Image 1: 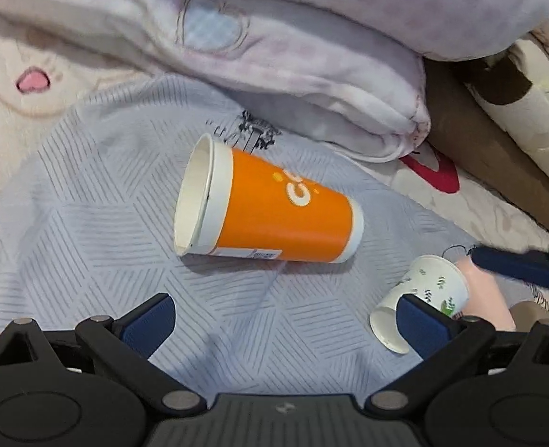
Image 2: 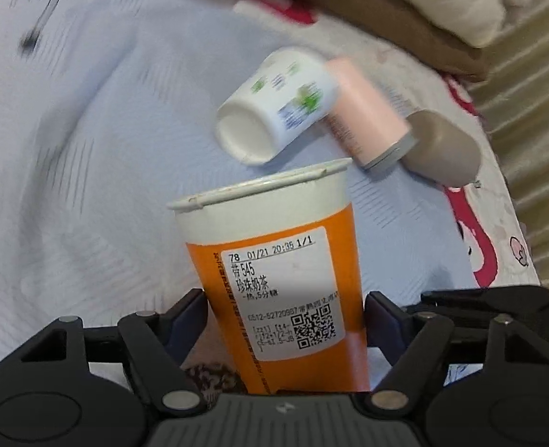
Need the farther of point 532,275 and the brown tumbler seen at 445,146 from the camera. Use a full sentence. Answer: Of point 532,275 and the brown tumbler seen at 445,146, the one farther from the camera is point 532,275.
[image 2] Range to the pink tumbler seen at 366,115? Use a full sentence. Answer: The range from the camera to the pink tumbler seen at 366,115 is 31.0 cm.
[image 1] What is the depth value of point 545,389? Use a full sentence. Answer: Point 545,389 has a depth from the camera of 5.2 cm.
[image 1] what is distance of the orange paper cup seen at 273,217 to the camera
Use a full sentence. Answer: The distance from the camera to the orange paper cup seen at 273,217 is 24.0 cm.
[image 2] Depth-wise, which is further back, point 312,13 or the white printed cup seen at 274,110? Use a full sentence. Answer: Comparing the white printed cup seen at 274,110 and point 312,13, the more distant object is point 312,13.
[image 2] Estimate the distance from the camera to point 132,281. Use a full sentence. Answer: The picture puts point 132,281 at a depth of 18.4 cm.
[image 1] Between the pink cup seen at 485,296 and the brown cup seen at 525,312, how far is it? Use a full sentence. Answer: The pink cup seen at 485,296 lies at a distance from the brown cup seen at 525,312 of about 10.6 cm.
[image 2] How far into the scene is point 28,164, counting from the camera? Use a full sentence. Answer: The camera sees point 28,164 at a depth of 16.7 cm.
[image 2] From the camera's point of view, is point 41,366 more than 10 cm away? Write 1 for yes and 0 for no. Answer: 0
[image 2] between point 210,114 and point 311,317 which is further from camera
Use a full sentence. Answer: Of point 210,114 and point 311,317, the more remote from the camera is point 210,114.
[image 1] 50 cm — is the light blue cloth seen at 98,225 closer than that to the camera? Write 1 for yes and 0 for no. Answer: 1
